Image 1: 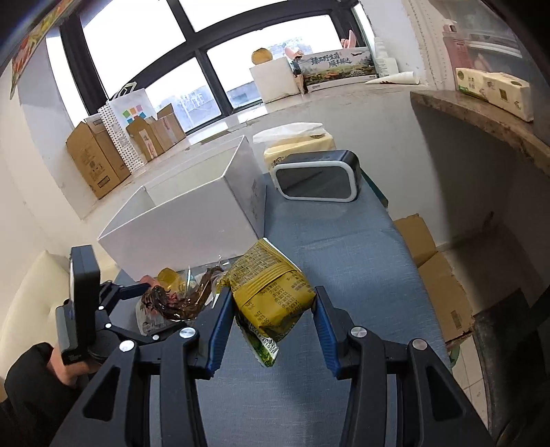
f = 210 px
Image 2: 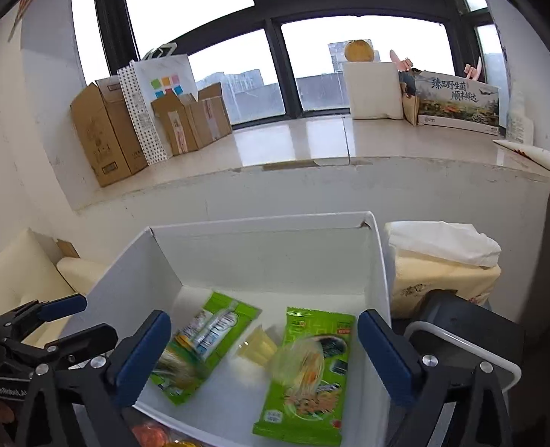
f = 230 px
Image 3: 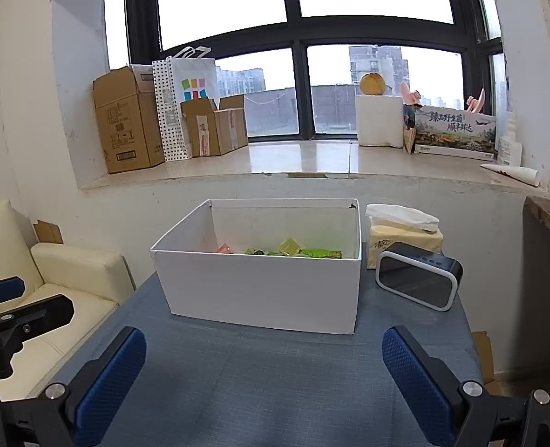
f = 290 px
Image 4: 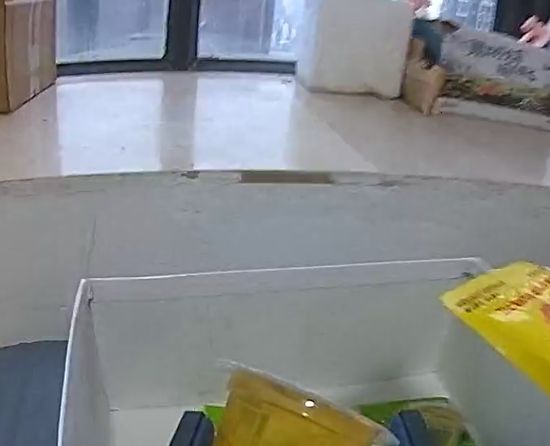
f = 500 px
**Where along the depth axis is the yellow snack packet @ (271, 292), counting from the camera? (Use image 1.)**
111mm

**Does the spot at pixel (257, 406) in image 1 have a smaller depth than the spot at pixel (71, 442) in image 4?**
yes

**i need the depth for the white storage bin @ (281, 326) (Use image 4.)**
343mm

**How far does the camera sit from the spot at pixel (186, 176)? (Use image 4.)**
448mm

